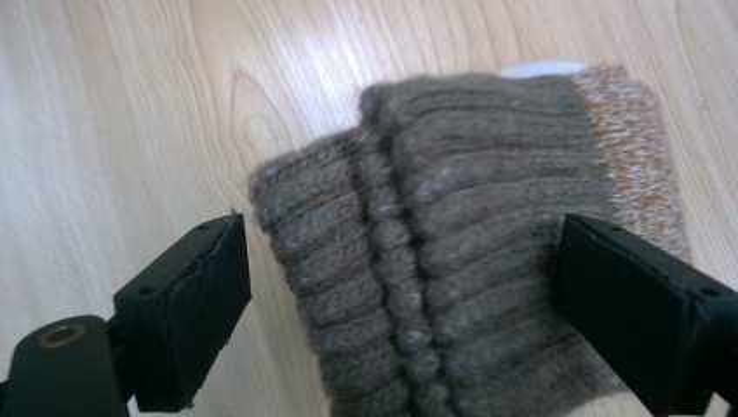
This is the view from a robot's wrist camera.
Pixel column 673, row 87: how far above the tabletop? It's 0.0 cm up.
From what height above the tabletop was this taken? The camera is at 15.2 cm.
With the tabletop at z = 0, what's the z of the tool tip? The tips are 4.3 cm up.
